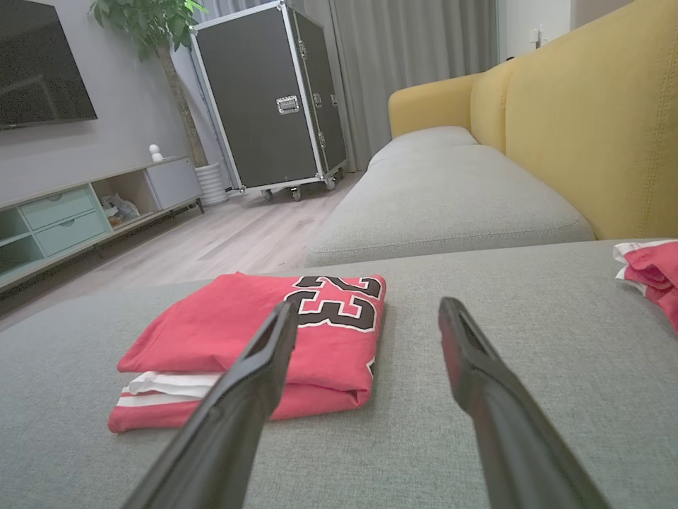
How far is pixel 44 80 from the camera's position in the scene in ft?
7.46

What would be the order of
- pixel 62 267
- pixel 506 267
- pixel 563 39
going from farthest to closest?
pixel 62 267 → pixel 563 39 → pixel 506 267

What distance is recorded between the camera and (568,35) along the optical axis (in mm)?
846

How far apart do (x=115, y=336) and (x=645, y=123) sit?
753 millimetres

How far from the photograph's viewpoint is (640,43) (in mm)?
471

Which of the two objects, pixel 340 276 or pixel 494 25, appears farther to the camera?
pixel 494 25

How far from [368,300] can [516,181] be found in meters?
0.66

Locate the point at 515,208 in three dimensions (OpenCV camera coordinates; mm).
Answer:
(328, -86, 630)

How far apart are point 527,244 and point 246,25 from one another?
2568mm

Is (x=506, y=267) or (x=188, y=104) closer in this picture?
(x=506, y=267)

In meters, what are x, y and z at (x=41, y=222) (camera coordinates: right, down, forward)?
(-1.580, -0.169, 1.929)

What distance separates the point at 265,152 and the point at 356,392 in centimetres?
274.3

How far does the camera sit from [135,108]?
9.926 ft

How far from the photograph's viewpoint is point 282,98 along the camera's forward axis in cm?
257.3

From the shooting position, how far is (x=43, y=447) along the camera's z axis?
26.6cm

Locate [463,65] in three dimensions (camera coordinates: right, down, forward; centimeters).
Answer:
(113.1, -171.1, 319.1)

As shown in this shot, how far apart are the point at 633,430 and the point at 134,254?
2.62 metres

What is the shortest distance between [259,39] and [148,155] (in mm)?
1371

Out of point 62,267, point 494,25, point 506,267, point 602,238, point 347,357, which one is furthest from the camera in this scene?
point 494,25

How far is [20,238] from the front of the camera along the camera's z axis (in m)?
1.88

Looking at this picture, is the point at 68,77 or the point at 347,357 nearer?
the point at 347,357

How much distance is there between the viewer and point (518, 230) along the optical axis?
1.914 feet

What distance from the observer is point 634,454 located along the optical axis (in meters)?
0.16
